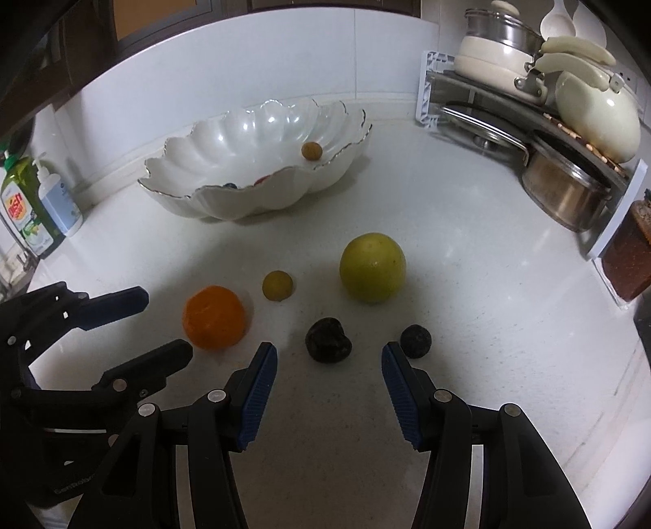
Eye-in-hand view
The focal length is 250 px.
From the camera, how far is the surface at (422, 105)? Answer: 14.4 inches
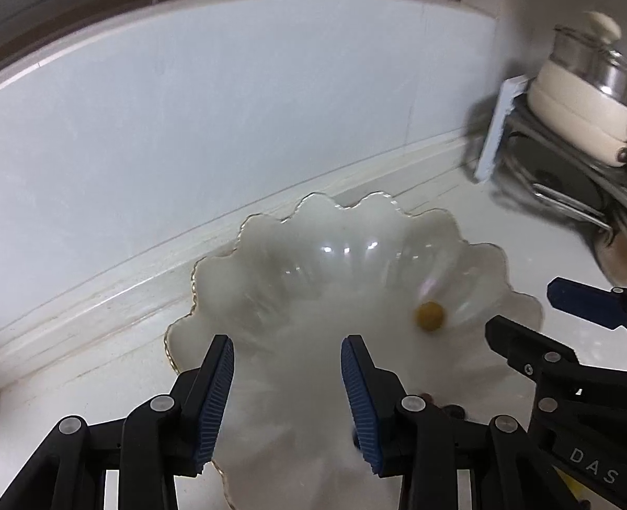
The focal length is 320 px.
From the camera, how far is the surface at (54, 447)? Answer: 1.9 inches
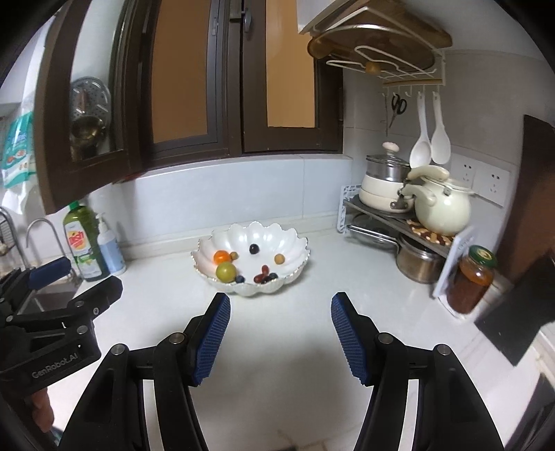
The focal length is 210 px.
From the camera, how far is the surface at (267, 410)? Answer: 9.1 inches
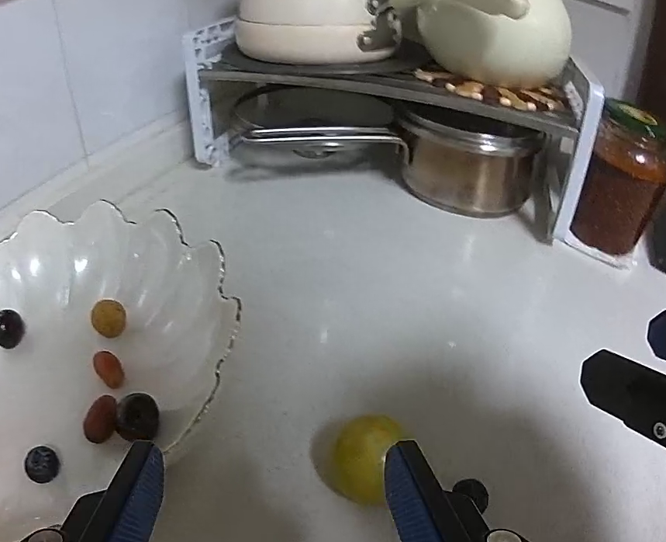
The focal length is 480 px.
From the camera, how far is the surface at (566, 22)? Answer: 15.1 inches
